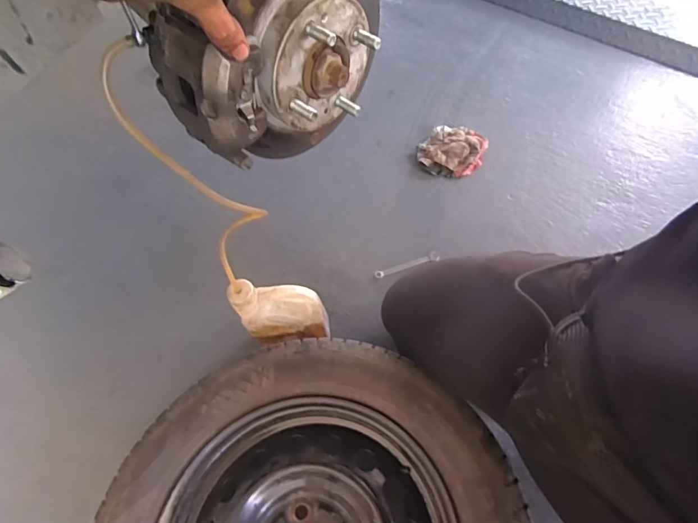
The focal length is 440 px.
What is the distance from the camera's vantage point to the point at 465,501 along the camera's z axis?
0.54 meters

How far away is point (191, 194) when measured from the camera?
106.2 centimetres

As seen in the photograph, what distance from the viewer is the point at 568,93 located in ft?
3.65

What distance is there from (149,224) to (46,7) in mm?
589

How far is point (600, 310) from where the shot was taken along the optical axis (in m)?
0.42

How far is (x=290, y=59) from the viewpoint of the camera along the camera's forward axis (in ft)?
1.34

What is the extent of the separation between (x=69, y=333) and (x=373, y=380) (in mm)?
642

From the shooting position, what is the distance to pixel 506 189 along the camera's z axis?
978 millimetres

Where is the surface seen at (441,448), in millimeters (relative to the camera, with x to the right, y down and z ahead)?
(123, 247, 578)

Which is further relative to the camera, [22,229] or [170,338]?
[22,229]

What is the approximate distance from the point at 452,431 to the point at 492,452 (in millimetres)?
57

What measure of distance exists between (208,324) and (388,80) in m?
0.79

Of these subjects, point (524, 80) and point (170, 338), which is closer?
point (170, 338)

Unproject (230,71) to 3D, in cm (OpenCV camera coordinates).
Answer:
(-9.5, -15.4, 36.3)

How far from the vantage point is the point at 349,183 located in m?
1.02

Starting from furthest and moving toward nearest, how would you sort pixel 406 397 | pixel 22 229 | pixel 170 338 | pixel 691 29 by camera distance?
1. pixel 691 29
2. pixel 22 229
3. pixel 170 338
4. pixel 406 397

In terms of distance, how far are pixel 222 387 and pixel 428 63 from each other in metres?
1.03

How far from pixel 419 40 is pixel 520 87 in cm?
34.0

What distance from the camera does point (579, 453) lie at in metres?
0.35

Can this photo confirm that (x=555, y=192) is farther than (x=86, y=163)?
No

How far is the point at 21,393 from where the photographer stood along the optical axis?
83.2cm

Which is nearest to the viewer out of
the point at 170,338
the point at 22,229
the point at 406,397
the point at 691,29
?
the point at 406,397

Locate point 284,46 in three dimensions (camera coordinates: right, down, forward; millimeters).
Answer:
(-57, -192, 398)
